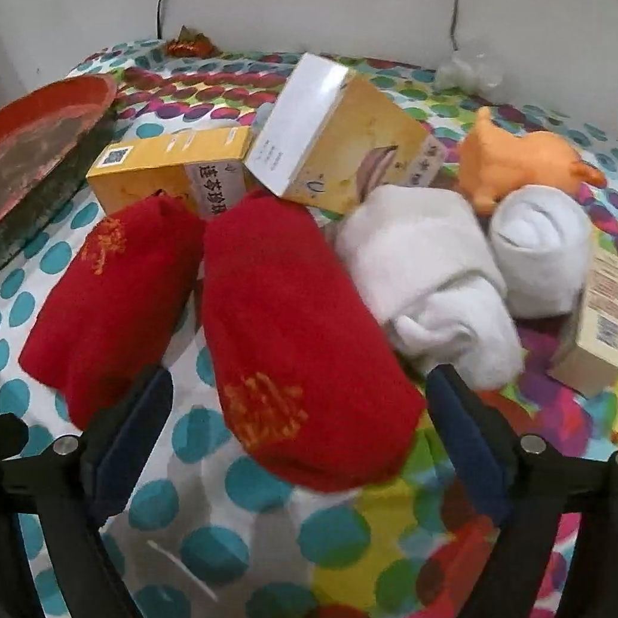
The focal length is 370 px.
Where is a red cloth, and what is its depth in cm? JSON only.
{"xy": [318, 399], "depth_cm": 9.5}
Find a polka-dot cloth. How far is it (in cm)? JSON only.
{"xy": [212, 544], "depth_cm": 10.2}
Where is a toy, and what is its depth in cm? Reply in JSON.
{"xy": [498, 161], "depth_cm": 14.9}
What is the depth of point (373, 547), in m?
0.10
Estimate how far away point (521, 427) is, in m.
0.12
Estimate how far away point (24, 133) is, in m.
0.34
